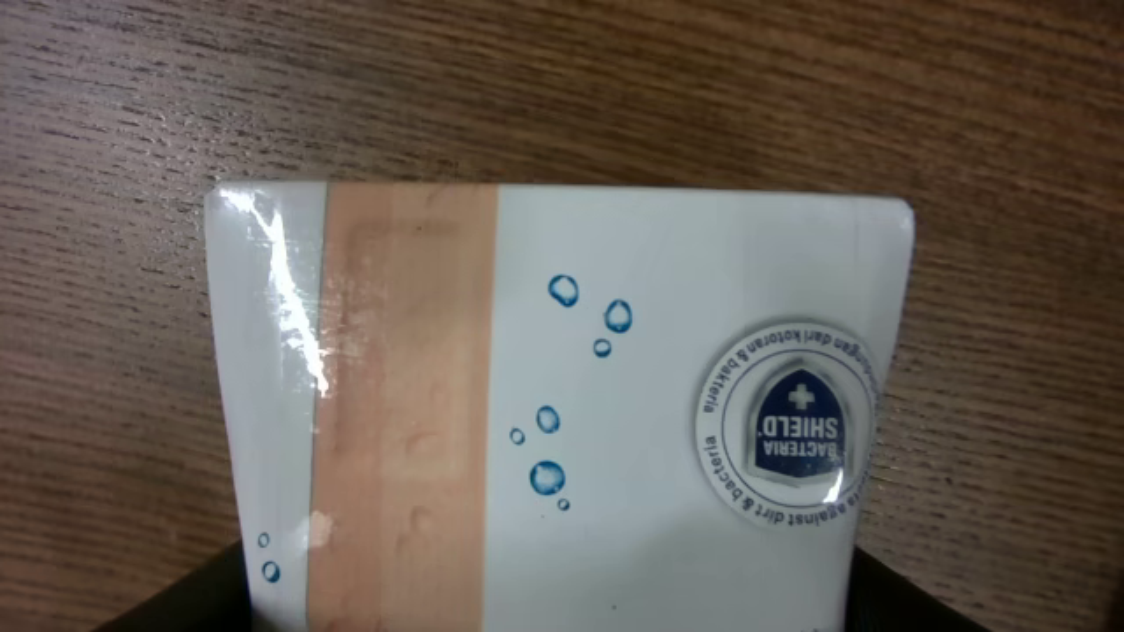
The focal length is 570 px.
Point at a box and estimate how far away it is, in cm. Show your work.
Location: (580, 387)
Endpoints: (223, 406), (877, 406)
Size in pixels = 877 - 223 = 654 px
Physical size ≈ 7.3 cm
Distance = focal length * physical size / size in pixels = 570 * 7.3 / 654 = 6.4 cm
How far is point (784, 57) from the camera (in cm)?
10.0
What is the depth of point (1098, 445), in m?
0.104
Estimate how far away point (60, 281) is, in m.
0.106
